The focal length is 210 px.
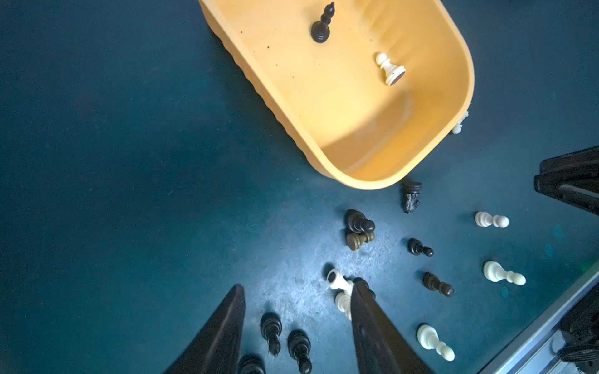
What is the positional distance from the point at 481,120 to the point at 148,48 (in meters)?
0.37

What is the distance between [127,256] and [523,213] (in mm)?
435

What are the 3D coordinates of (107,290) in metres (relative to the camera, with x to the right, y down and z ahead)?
(-0.154, 0.083, 0.170)

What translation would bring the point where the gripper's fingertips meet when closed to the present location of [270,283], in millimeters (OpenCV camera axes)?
(-25, 39, 101)

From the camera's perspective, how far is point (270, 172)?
0.20 m

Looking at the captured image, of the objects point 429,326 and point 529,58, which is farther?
point 529,58

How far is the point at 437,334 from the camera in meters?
0.23

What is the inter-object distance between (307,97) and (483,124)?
22.5 centimetres

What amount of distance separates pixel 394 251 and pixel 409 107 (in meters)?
0.14

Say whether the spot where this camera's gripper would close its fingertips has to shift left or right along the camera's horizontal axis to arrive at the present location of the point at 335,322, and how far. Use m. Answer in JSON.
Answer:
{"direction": "right", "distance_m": 0.038}

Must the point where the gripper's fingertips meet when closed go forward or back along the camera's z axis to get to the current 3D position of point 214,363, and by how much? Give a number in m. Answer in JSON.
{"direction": "back", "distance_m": 0.031}

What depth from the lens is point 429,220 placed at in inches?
9.22

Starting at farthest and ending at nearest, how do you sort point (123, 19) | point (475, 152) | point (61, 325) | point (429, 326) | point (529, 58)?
point (529, 58), point (475, 152), point (429, 326), point (123, 19), point (61, 325)

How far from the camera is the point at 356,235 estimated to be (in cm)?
20.4

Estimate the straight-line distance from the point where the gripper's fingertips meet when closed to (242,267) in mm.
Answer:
111

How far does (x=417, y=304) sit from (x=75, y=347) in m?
0.31

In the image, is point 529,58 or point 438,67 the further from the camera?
point 529,58

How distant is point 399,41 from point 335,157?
0.12 m

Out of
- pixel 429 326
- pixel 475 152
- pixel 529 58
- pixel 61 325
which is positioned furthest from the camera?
pixel 529 58

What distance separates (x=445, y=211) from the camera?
0.24 meters

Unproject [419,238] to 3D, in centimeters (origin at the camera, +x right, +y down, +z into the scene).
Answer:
(13.5, 5.9, 23.1)

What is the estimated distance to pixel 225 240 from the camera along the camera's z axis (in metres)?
0.19

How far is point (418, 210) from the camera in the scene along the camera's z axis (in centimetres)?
23.2

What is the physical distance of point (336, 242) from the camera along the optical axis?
0.693ft

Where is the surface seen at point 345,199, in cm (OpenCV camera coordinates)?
(4.9, 1.7, 21.6)

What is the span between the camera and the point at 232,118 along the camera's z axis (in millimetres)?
198
